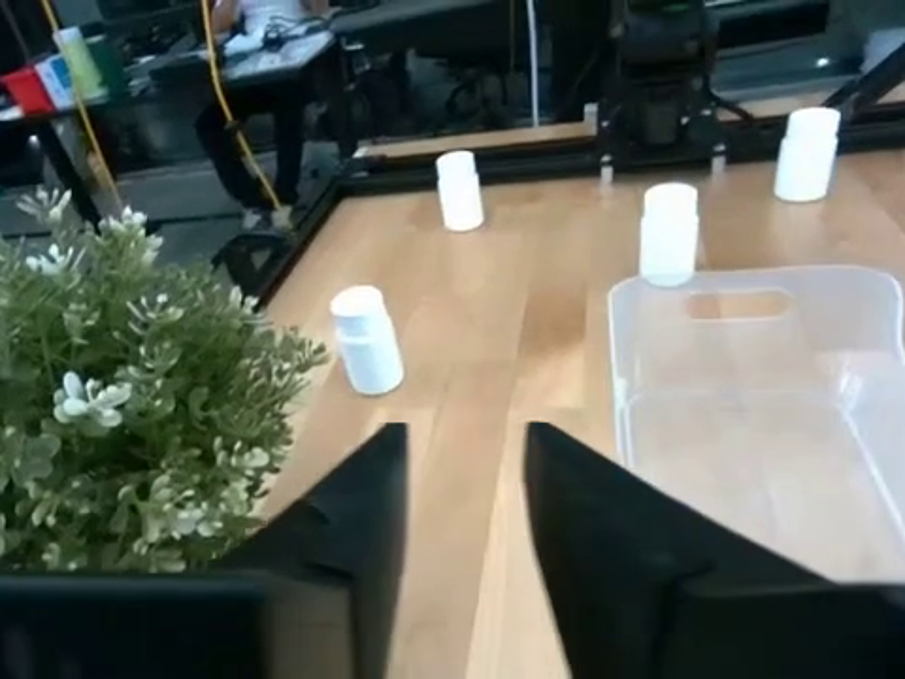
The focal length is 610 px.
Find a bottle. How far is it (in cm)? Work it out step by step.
Location: (813, 123)
Edge pixels: (802, 200), (812, 109)
Apparent span = √((812 - 802)² + (200 - 109)²) = 92 px
Actual span ≈ 7.8 cm
Distance = focal length · actual span / apparent span = 610 · 7.8 / 92 = 51.7 cm
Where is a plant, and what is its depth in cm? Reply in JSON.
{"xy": [46, 415], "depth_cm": 19.7}
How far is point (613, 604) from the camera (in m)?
0.067
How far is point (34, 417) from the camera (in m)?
0.196
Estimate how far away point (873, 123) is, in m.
0.607
